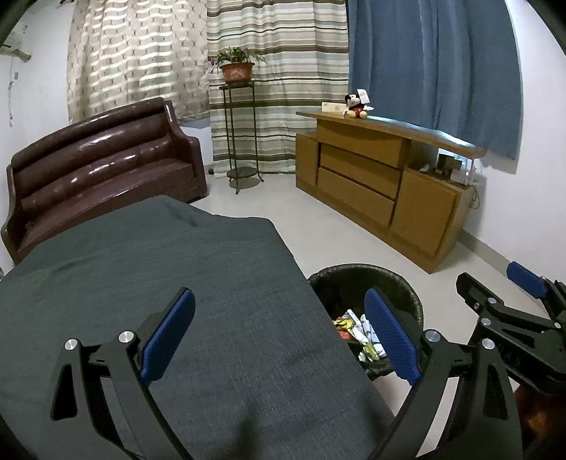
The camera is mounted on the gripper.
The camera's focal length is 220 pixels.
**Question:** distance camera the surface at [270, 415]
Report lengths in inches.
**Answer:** 5.6 in

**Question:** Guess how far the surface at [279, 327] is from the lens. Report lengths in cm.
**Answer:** 22.6 cm

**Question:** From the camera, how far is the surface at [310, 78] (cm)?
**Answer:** 166.9 cm

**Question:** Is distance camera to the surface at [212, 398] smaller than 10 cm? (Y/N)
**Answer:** N

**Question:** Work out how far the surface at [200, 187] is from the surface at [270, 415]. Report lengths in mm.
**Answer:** 1877 mm

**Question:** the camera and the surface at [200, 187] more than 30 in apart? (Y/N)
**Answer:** Y

